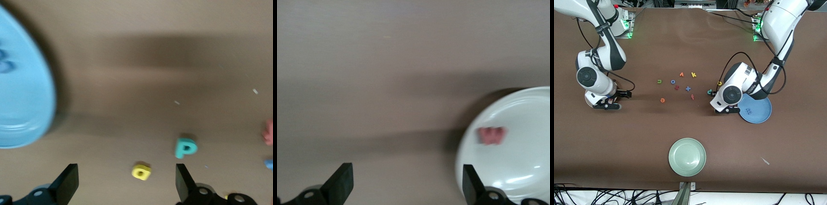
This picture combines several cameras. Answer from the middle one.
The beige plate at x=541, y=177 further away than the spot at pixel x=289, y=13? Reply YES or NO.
YES

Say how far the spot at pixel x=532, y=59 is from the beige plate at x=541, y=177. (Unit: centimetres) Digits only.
17.7

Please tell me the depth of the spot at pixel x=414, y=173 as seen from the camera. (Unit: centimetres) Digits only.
27.3

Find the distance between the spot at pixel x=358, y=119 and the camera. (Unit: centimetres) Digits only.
25.0

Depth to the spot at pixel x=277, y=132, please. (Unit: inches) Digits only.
10.0

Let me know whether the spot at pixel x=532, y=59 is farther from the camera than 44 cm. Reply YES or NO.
NO

